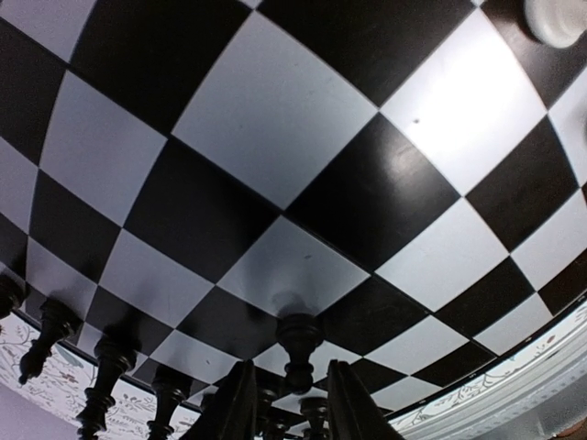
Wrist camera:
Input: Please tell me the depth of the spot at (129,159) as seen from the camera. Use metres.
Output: approximately 0.07m
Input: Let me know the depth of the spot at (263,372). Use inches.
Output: approximately 5in
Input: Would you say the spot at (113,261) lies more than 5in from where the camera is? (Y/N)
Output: N
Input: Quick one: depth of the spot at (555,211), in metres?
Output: approximately 0.07m
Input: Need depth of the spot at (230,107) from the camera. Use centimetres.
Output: approximately 6cm
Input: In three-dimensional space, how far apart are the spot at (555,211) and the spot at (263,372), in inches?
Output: approximately 5in
